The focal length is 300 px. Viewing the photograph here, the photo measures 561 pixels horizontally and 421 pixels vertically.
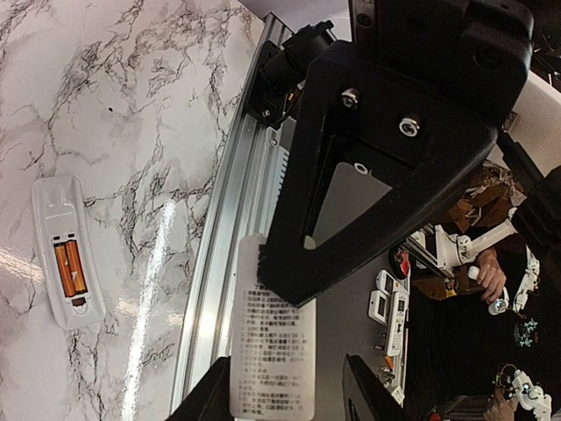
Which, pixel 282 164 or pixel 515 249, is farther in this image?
pixel 515 249

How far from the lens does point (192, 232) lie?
0.316 metres

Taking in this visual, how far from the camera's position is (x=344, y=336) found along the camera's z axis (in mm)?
461

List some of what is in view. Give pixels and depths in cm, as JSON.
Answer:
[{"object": "white cover", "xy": [272, 350], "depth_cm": 7.4}]

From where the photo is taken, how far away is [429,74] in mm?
73

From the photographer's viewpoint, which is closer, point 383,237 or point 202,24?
point 383,237

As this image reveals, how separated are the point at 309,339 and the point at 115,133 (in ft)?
0.970

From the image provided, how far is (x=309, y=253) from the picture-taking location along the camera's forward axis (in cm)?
7.8

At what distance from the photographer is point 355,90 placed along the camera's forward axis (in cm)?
8.3

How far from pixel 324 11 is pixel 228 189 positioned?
1.531 feet

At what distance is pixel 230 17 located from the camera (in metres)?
0.447

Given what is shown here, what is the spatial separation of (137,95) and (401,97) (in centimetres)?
32.0

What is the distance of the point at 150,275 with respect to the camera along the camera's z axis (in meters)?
0.269

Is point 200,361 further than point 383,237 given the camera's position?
Yes

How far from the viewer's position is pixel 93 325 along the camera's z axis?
0.215 metres

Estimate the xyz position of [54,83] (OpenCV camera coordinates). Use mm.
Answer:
(-241, -139, 222)

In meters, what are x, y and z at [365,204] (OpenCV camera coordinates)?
(0.169, -0.025, 0.618)

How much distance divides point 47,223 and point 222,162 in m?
0.225
